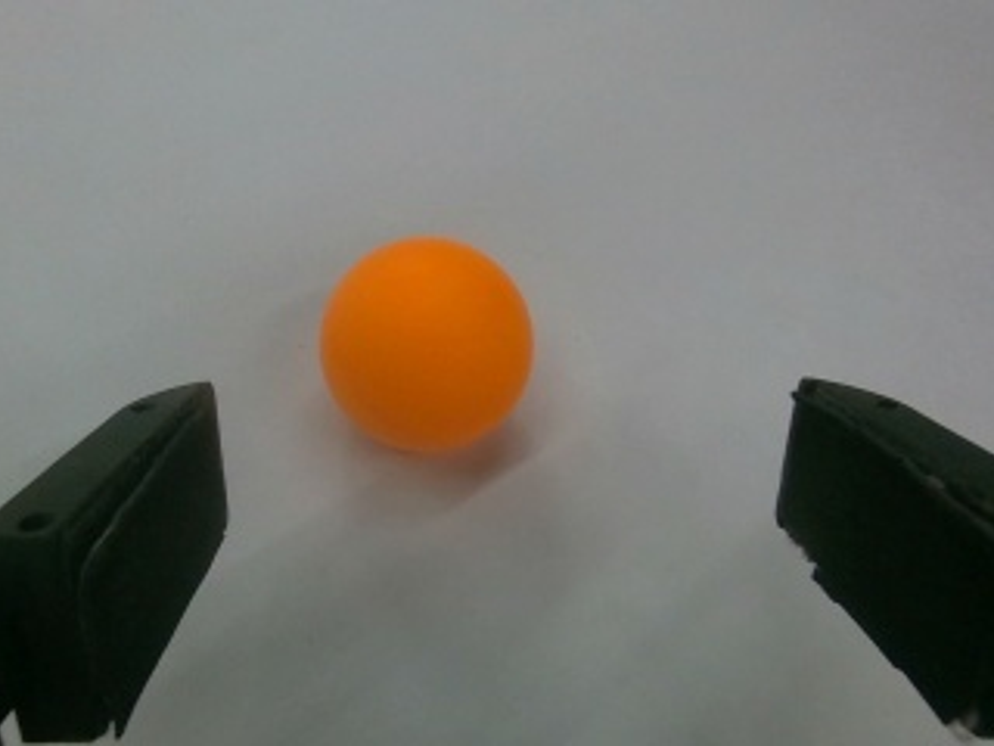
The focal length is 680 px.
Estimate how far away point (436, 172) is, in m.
0.185
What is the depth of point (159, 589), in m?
0.075
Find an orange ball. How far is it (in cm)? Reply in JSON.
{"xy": [427, 318], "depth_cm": 11.3}
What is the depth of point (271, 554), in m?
0.124
